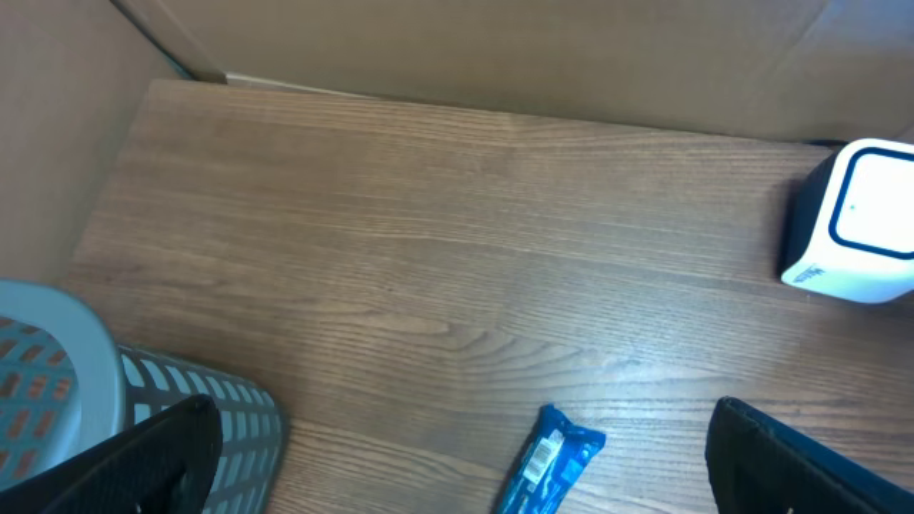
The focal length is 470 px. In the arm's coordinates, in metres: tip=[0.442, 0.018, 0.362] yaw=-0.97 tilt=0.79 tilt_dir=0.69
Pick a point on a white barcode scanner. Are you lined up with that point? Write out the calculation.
White barcode scanner: pixel (849, 237)
Going straight down, the gripper lands at: (493, 418)
Error right in the picture ≈ 0.306 m
Error up in the picture ≈ 0.146 m
Picture right, in the arm's axes = (cos(yaw), sin(yaw)) = (cos(-0.97), sin(-0.97)) = (0.565, -0.825)
Picture up, in the arm's axes = (-sin(yaw), cos(yaw)) = (0.825, 0.565)
Move = error right × picture right + error up × picture up = 0.306 × (0.565, -0.825) + 0.146 × (0.825, 0.565) = (0.293, -0.170) m
Goal = tip + move = (0.442, 0.018) + (0.293, -0.170) = (0.735, -0.152) m
Distance to move = √(0.293² + (-0.170)²) = 0.339 m
Lined up (within 0.02 m)? 0.339 ≥ 0.02, so no
